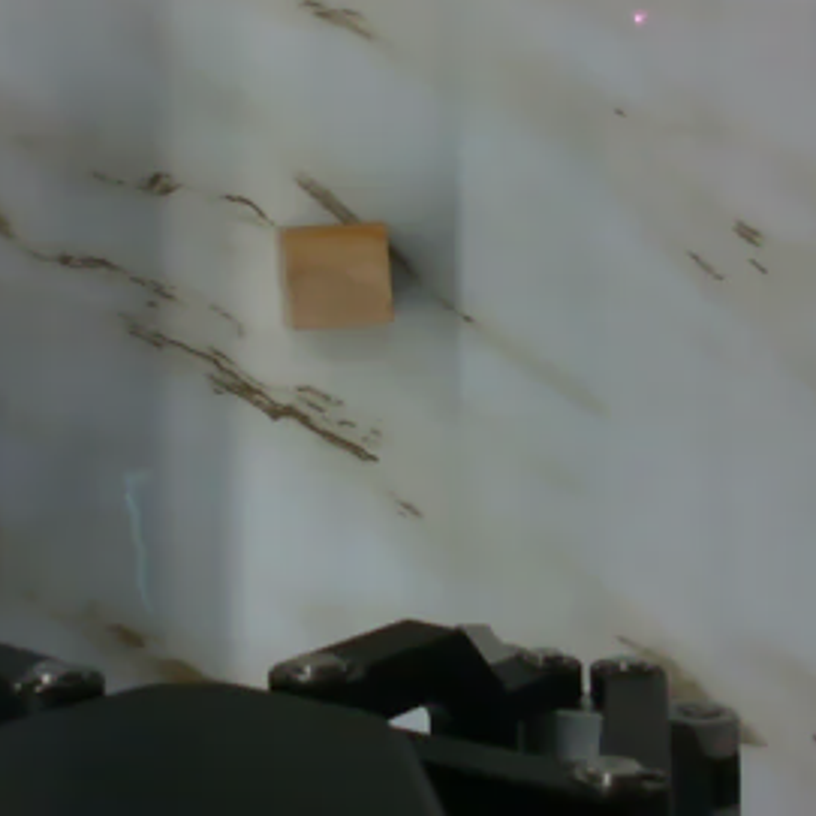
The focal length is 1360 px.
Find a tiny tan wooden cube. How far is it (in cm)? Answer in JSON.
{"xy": [332, 254], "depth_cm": 39.8}
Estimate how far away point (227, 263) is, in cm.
42.6
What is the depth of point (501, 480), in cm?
42.8
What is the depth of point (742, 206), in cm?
42.9
